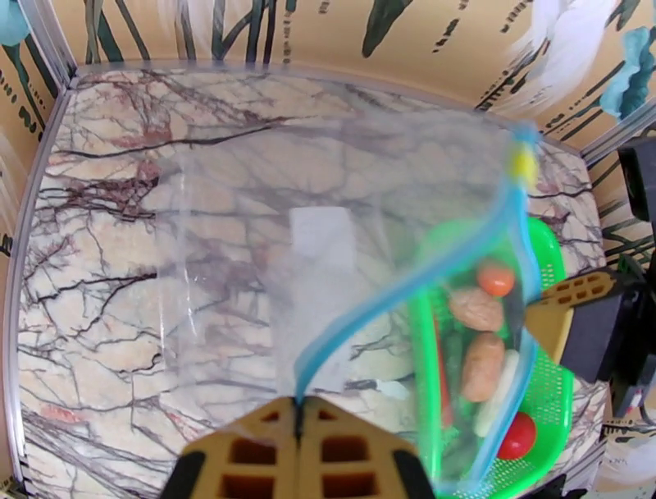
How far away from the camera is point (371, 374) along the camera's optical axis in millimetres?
393

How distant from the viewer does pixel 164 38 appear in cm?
42.4

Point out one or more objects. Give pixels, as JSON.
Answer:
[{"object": "green mesh basket", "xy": [553, 394]}]

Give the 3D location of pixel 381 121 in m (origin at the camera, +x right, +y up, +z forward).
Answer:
(0.116, 0.189, 0.490)

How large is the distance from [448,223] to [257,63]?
0.380m

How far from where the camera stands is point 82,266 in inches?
14.32

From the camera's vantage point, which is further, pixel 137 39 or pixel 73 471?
pixel 137 39

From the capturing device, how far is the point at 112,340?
348 millimetres

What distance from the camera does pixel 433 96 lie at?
0.529 m

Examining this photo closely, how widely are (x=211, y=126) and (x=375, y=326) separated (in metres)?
0.339

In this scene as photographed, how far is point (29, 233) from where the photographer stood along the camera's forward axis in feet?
1.177

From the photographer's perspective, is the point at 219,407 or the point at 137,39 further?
the point at 137,39

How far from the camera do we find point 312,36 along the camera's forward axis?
442 millimetres

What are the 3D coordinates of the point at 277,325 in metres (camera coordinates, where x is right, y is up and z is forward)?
(-0.032, -0.091, 0.388)

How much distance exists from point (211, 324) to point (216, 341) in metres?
0.021

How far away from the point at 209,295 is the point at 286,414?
12.81 inches

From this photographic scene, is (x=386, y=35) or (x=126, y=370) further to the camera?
(x=386, y=35)

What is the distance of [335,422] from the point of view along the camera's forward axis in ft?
0.239
